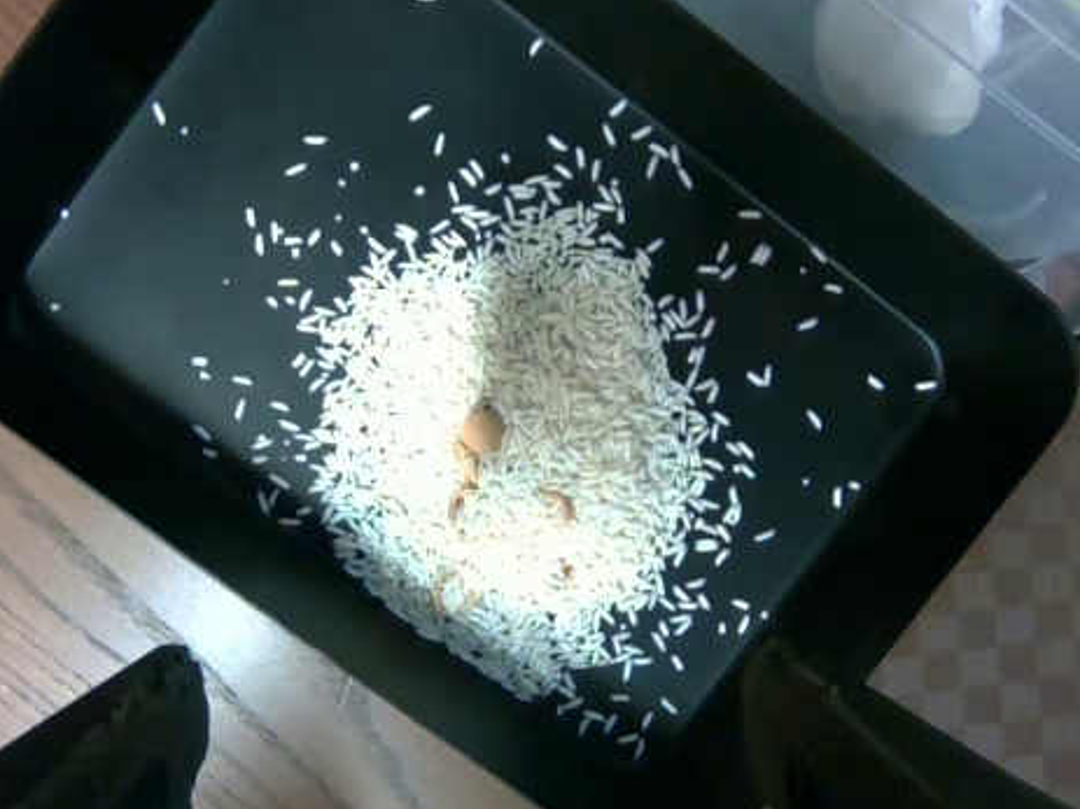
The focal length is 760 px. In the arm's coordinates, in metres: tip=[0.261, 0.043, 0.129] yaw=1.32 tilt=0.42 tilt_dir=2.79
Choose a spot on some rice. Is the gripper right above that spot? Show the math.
Rice: at (512, 465)
Where the gripper would land: (445, 510)
Offset right in the picture ≈ 0.019 m
Offset up in the picture ≈ 0.014 m
Picture right, in the arm's axes = (cos(yaw), sin(yaw)) = (cos(1.32), sin(1.32)) = (0.248, 0.969)
Picture up, in the arm's axes = (-sin(yaw), cos(yaw)) = (-0.969, 0.248)
Move = offset right × picture right + offset up × picture up = 0.019 × (0.248, 0.969) + 0.014 × (-0.969, 0.248) = (-0.009, 0.022) m
Goal = tip + move = (0.261, 0.043) + (-0.009, 0.022) = (0.252, 0.065) m
Distance to move = √((-0.009)² + 0.022²) = 0.024 m
Lined up (within 0.02 m)? 0.024 ≥ 0.02, so no
